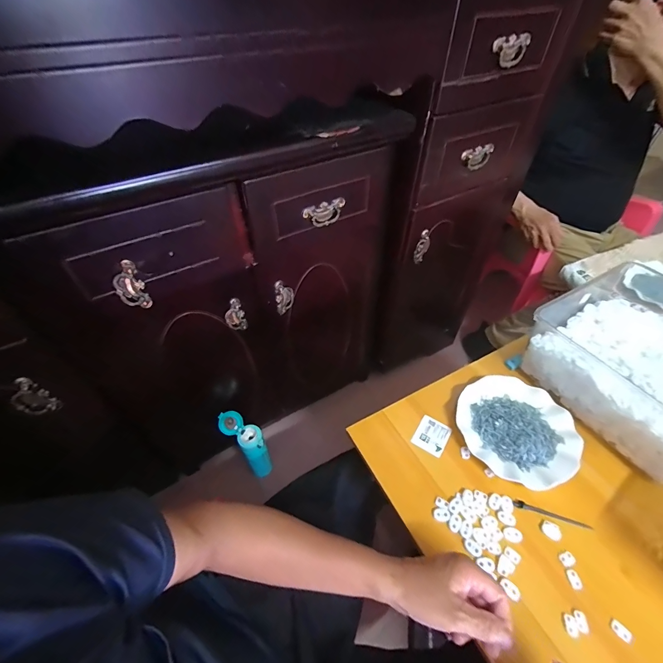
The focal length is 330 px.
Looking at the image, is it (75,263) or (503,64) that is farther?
(503,64)

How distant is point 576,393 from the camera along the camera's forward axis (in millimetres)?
542

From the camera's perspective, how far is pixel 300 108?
1.725 ft

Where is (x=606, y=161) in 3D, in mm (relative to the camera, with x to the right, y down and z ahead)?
(814, -503, 976)

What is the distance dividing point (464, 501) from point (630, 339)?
0.430 meters

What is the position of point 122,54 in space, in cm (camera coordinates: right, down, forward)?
(-23.7, -31.4, 37.4)

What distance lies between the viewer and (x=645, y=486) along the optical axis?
48.8 cm

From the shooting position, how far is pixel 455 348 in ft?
4.309

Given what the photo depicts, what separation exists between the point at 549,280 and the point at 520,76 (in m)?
0.613

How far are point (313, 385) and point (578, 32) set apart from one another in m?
0.970

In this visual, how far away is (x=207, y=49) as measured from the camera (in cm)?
42.1

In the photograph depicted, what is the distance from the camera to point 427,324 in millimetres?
1103

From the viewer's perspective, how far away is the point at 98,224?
0.438m

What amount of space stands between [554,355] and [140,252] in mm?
671

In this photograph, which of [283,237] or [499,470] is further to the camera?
[283,237]

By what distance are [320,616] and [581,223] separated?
4.170 ft

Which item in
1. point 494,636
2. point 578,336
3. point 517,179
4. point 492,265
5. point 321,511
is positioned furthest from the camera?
point 492,265

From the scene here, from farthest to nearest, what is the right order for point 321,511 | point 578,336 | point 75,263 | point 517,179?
point 517,179
point 578,336
point 321,511
point 75,263

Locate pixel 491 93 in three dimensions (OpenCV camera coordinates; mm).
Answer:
(294, -438, 606)

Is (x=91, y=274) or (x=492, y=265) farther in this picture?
(x=492, y=265)

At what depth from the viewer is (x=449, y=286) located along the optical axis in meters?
1.002

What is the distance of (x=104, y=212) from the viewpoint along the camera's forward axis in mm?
430

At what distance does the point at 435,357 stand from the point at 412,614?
0.995m
